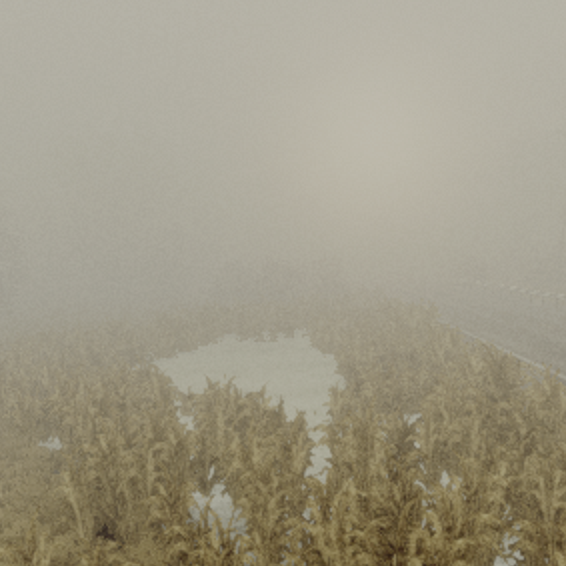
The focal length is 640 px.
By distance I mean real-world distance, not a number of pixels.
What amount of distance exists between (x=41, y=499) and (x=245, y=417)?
4638 millimetres

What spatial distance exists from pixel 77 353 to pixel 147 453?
16014 millimetres

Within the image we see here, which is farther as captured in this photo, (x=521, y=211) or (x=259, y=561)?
(x=521, y=211)

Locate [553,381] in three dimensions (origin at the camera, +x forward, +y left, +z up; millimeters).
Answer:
(11623, -5195, -1895)

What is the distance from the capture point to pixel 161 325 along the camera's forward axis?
3297 cm

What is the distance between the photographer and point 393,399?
16937 mm

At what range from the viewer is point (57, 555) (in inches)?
380

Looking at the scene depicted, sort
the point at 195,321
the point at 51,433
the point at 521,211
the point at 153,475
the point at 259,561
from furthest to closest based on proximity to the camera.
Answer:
the point at 521,211 → the point at 195,321 → the point at 51,433 → the point at 153,475 → the point at 259,561

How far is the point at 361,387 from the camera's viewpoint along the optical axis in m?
17.9

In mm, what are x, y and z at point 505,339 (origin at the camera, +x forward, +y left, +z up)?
(26136, -9441, -2430)

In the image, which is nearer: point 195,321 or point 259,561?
point 259,561

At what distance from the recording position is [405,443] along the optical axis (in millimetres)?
12308

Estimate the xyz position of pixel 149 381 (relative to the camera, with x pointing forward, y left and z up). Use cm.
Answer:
(1925, 386, -300)

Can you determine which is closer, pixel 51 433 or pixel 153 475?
pixel 153 475

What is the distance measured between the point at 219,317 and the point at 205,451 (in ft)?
79.1

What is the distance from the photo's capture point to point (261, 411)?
14.3m

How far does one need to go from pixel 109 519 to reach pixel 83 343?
728 inches

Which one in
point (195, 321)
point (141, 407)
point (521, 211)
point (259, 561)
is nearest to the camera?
point (259, 561)

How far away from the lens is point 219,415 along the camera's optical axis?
13.7 meters
